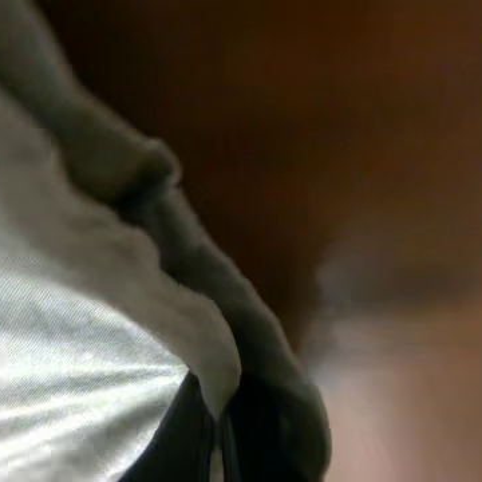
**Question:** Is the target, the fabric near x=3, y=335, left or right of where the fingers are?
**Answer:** left

